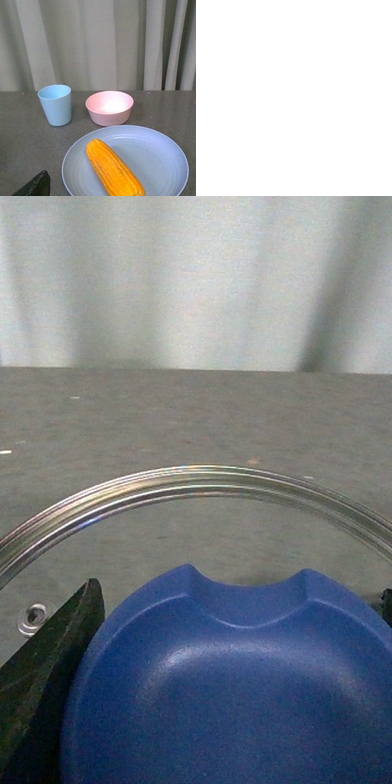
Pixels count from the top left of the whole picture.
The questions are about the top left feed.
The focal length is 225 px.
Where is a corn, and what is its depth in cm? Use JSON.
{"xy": [114, 172], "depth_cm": 35.6}
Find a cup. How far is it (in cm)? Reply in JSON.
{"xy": [54, 104], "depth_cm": 51.2}
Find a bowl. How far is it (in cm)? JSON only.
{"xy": [109, 106], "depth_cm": 61.3}
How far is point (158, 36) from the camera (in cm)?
61.0
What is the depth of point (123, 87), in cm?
72.6
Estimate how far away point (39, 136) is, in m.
0.518
